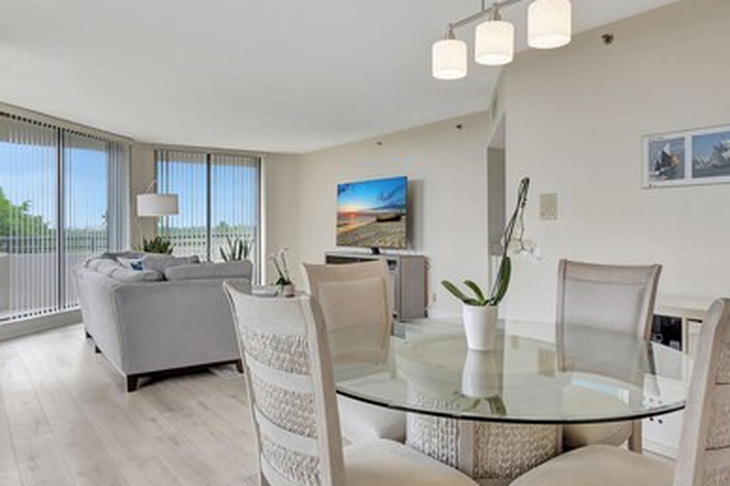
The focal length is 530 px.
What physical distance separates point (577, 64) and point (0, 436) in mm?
4142

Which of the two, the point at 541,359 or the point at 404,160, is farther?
the point at 404,160

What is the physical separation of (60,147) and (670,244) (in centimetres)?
655

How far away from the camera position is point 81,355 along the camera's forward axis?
16.3 ft

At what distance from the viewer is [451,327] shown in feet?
8.33

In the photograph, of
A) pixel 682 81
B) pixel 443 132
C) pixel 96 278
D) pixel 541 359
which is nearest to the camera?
pixel 541 359

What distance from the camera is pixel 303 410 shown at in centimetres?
127

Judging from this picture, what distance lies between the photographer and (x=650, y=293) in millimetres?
2104

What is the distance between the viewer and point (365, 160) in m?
7.68

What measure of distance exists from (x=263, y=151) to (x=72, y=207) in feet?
10.5

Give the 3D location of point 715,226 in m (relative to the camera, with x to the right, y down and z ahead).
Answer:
(1.94, -0.09, 2.79)

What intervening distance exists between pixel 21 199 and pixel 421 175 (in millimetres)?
4540

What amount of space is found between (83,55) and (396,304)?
4.11 m

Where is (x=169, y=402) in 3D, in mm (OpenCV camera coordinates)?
(-1285, 1057, 3626)

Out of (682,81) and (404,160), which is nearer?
(682,81)

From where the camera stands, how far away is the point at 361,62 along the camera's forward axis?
4042 mm

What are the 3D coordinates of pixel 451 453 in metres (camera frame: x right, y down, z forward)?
(0.28, 0.66, 1.68)

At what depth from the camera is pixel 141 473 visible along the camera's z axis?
2605 millimetres

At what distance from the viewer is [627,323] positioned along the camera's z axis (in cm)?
217

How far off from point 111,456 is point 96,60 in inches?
113

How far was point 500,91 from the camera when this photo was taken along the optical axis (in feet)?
14.5

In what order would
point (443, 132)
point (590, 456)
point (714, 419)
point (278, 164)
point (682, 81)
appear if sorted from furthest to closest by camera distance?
1. point (278, 164)
2. point (443, 132)
3. point (682, 81)
4. point (590, 456)
5. point (714, 419)
